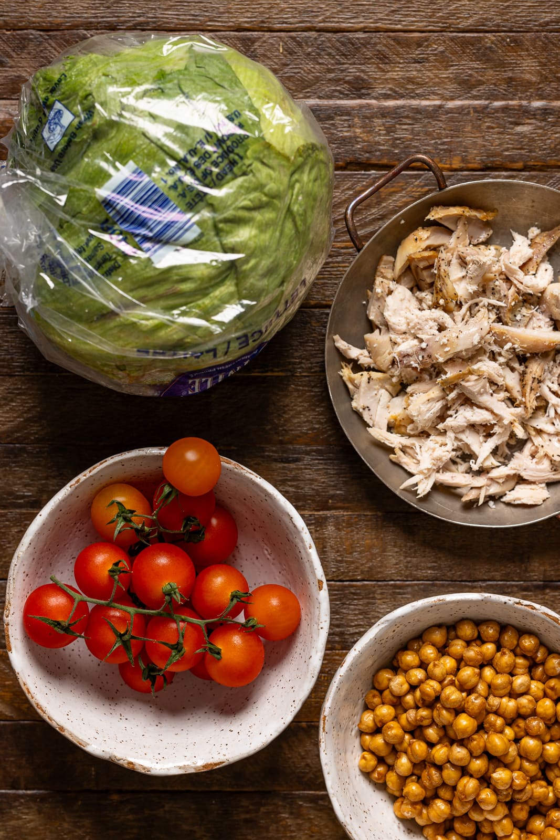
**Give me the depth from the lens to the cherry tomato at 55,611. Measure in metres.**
0.479 meters

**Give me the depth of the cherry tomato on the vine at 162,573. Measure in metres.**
0.478 meters

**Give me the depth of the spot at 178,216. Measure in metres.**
0.431 meters

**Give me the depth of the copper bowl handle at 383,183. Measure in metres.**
0.506 meters

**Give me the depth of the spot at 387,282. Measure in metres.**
0.530 meters

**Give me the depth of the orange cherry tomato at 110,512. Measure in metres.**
0.495 meters

